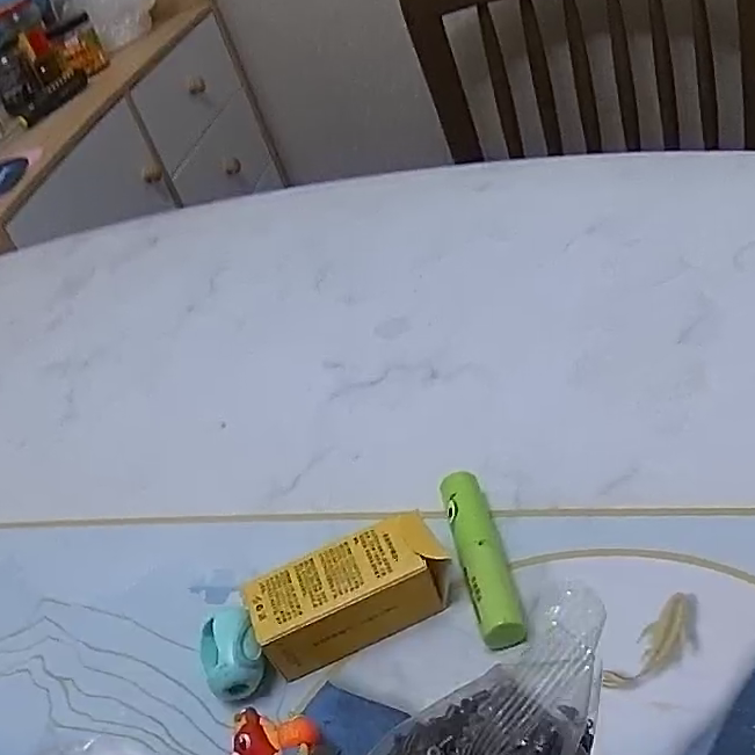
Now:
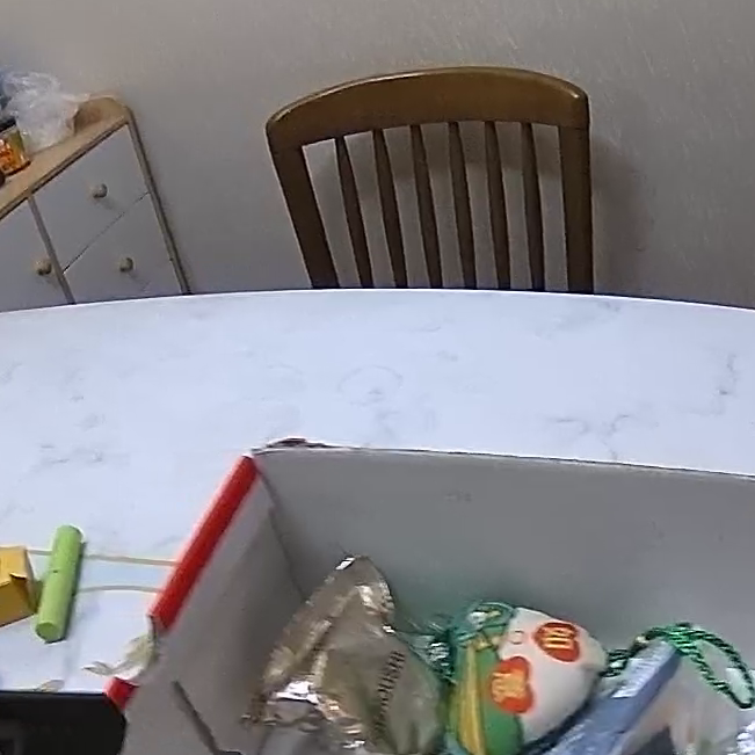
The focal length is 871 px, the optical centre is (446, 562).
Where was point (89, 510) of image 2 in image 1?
[461, 448]
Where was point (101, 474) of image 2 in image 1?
[450, 397]
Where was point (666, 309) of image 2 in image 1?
out of view
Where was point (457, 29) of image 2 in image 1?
out of view
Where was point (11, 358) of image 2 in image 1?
[205, 264]
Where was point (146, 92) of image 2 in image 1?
out of view
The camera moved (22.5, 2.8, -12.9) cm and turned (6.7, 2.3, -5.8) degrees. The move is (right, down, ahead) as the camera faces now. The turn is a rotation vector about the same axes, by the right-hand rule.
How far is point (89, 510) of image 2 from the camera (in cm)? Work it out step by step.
Same point in image 1: (461, 448)
Lens distortion: too large to triangulate
Depth ≈ 53.1 cm
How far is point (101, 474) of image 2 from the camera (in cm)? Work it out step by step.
Same point in image 1: (450, 397)
Lens distortion: too large to triangulate
Depth ≈ 55.8 cm
